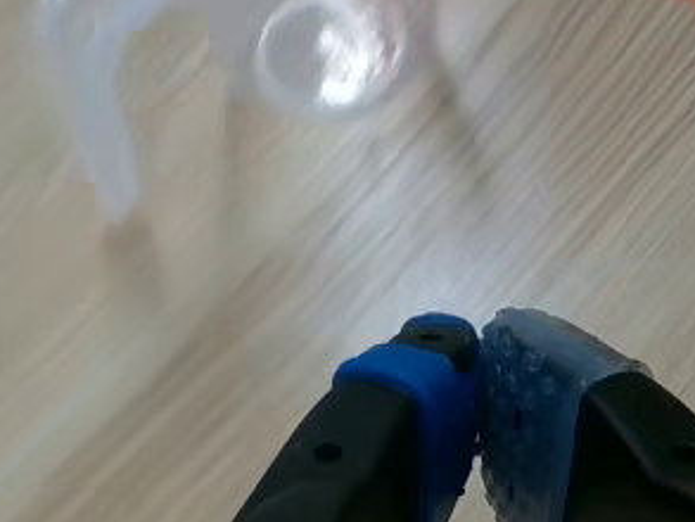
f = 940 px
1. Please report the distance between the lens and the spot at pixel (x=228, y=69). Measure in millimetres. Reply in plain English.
About 339 mm.
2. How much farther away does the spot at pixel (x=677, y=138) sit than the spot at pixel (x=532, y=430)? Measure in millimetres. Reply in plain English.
Close to 190 mm.
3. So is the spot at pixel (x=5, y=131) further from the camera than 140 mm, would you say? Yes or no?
yes
